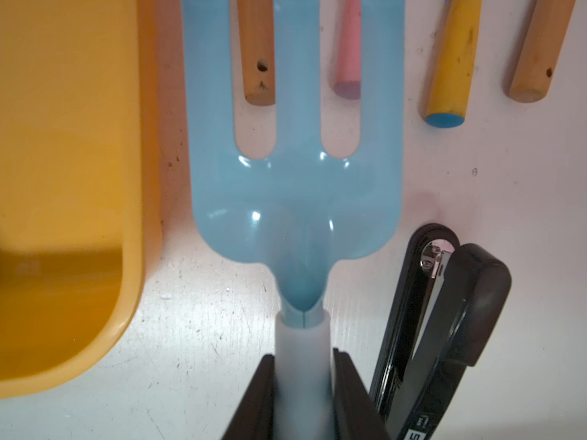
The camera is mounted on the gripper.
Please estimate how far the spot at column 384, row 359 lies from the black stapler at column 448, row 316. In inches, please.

It's about 2.8 inches.

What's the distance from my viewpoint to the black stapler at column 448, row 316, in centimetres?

The black stapler at column 448, row 316 sits about 15.5 centimetres away.

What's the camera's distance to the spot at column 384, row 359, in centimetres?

It's 20.6 centimetres away.

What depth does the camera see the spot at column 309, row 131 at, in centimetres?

8.5 centimetres.

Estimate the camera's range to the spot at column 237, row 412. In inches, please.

It's 2.7 inches away.

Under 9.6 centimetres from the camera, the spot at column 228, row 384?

no

